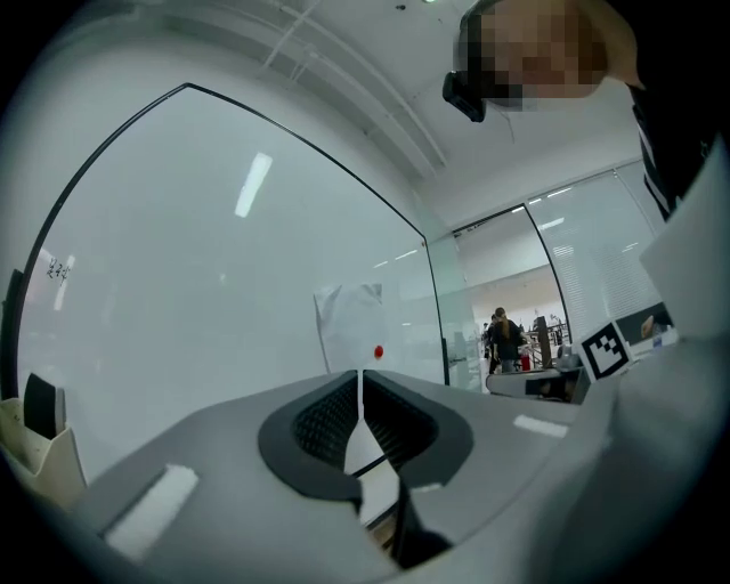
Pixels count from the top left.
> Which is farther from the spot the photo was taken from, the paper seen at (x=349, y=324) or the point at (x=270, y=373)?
The paper seen at (x=349, y=324)
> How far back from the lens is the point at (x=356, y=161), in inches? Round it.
About 50 in
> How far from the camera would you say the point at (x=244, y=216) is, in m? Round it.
About 0.26 m
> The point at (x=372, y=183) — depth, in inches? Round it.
About 53 in
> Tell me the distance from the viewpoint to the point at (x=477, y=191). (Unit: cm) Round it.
About 170 cm
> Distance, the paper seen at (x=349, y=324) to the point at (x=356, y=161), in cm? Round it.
About 147 cm
